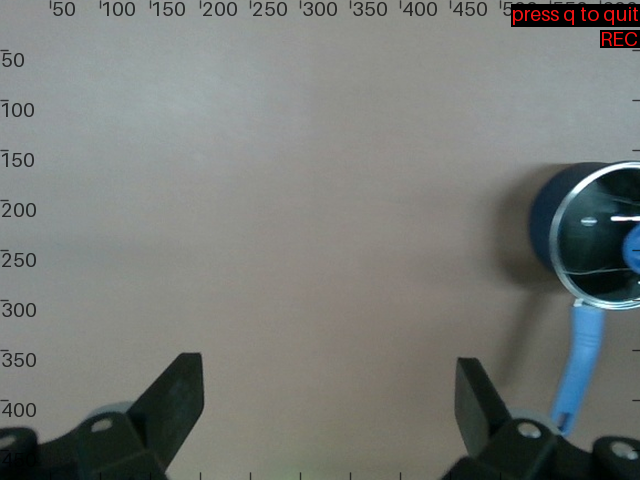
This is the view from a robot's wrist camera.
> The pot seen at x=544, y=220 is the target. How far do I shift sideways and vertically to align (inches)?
9.2in right, 1.2in up
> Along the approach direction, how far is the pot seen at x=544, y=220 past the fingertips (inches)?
13.9in
